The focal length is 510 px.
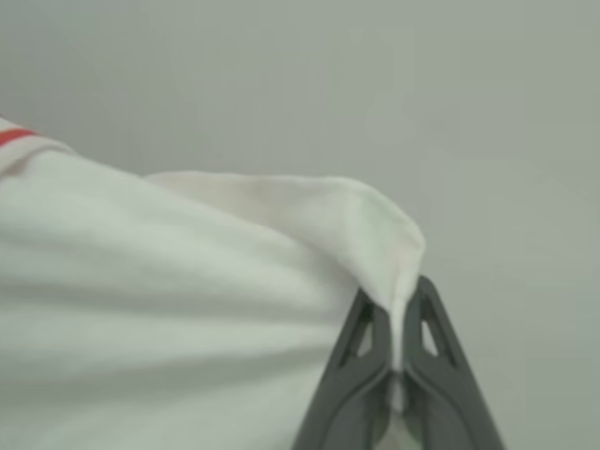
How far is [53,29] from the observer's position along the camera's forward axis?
485 mm

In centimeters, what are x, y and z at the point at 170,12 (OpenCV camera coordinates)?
(-10.7, -17.8, 46.1)

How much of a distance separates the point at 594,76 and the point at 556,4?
0.068 metres

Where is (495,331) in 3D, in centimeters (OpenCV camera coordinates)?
(20.2, 11.1, 49.5)

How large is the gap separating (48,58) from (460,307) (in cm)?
44.5

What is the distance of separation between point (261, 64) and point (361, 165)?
12.2 cm

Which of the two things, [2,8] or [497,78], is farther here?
[2,8]

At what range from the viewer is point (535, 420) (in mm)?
520

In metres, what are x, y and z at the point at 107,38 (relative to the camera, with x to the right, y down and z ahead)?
(-0.163, -0.159, 0.478)

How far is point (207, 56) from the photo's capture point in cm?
46.6

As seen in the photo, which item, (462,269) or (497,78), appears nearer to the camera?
(497,78)

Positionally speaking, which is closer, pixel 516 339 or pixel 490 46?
pixel 490 46

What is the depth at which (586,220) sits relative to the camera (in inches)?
17.50

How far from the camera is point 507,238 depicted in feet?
1.523

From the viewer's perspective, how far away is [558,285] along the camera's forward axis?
46.9 centimetres

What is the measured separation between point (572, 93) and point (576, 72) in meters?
0.017

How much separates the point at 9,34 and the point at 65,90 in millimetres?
63

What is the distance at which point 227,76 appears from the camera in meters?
0.468

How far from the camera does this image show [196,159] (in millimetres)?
497

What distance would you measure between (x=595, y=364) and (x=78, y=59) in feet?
1.918

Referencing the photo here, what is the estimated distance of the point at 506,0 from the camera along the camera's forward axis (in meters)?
0.405
